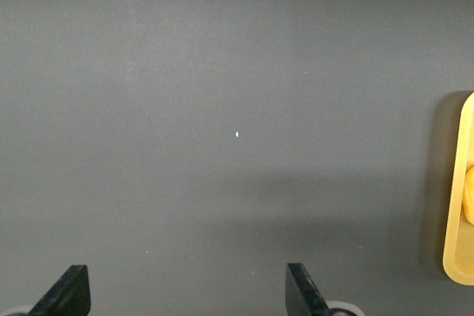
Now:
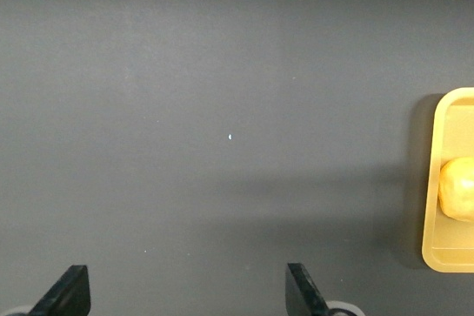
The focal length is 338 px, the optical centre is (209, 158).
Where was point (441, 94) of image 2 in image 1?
[469, 91]
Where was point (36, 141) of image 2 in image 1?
[35, 136]
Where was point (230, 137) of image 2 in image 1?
[237, 134]
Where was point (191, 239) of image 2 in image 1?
[195, 241]
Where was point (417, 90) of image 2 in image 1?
[442, 86]
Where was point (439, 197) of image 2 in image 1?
[463, 203]
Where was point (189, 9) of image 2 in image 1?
out of view
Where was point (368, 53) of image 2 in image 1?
[388, 46]
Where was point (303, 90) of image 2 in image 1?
[317, 85]
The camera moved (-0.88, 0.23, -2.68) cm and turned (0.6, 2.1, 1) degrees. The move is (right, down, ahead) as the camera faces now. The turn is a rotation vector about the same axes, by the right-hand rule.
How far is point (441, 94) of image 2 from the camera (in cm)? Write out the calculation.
In image 1: (469, 91)
Lens distortion: small
Without the rotation = (469, 91) rotated by (-0.6, -2.1, -1) degrees = (448, 92)
Parallax in x = 448 - 441 = 7 px, too small to triangulate
Depth ≈ 47.3 cm
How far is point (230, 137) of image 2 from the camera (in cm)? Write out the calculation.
In image 1: (237, 134)
Lens distortion: small
Without the rotation = (237, 134) rotated by (-0.6, -2.1, -1) degrees = (224, 137)
Parallax in x = 224 - 230 = -6 px, too small to triangulate
Depth ≈ 49.1 cm
